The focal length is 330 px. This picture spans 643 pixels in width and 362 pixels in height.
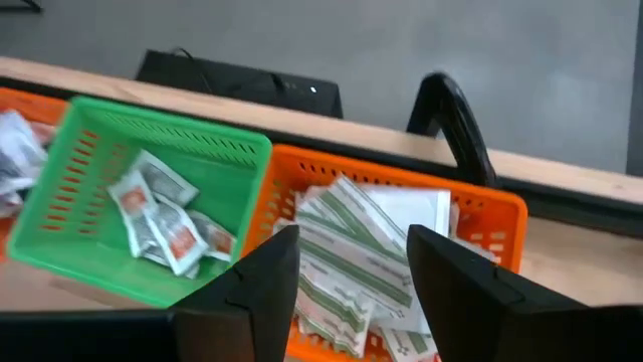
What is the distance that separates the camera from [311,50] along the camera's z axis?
4.092 ft

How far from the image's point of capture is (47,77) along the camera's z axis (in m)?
0.299

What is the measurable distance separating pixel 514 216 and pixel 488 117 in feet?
3.459

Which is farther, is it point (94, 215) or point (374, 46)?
point (374, 46)

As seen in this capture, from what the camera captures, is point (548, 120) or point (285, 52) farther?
point (285, 52)

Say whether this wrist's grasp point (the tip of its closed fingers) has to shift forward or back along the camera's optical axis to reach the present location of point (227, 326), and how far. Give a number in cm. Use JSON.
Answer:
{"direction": "back", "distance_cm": 6.0}

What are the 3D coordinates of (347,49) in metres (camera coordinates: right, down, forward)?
(0.073, -0.496, 1.230)

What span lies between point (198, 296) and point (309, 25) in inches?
53.90

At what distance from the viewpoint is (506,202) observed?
17.6 centimetres

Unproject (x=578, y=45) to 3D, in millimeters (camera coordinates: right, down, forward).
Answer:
(871, -470, 1121)

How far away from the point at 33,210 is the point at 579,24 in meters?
1.536

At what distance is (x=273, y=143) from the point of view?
0.251 metres

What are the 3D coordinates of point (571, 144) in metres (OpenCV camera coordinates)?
(0.790, -0.119, 1.046)

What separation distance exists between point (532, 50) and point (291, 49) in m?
0.873

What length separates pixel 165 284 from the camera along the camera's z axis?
0.213 meters

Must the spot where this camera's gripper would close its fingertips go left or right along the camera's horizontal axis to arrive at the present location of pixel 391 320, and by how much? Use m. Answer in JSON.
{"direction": "right", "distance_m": 0.023}

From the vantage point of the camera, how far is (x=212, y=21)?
1.337 metres

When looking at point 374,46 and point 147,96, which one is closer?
point 147,96

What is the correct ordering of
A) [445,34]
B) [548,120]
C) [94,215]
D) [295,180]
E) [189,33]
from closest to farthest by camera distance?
[295,180] → [94,215] → [548,120] → [445,34] → [189,33]

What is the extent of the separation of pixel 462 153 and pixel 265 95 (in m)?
0.521

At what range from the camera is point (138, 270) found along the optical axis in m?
0.224

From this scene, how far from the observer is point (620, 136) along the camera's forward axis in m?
1.034

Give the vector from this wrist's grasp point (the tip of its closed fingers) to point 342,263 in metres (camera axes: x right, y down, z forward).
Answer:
(-0.002, 0.028, 0.075)

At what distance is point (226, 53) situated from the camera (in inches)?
50.85

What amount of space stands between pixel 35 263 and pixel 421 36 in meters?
1.279

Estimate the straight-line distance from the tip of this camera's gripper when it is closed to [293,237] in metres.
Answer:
0.025

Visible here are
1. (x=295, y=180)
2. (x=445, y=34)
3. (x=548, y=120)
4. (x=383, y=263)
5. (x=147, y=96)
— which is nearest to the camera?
(x=383, y=263)
